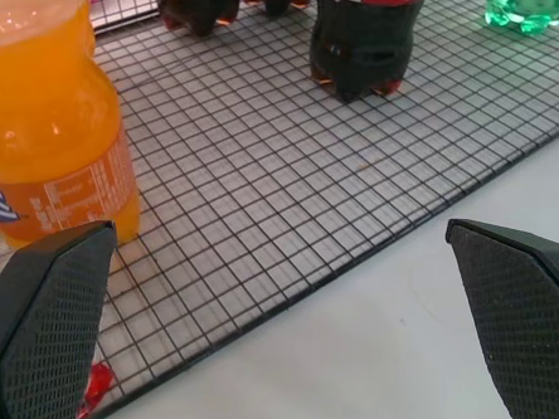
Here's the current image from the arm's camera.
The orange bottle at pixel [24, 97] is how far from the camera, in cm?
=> Its depth is about 15.2 centimetres.
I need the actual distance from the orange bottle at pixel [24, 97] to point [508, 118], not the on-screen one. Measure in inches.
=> The distance is about 10.7 inches.
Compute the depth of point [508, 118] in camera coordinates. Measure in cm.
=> Roughly 31.0 centimetres.
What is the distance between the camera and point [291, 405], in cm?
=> The camera is 19.1 centimetres from point [291, 405].
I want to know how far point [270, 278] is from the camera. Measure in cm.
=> Estimated at 22.8 centimetres.
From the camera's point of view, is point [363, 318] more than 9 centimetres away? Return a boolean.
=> true
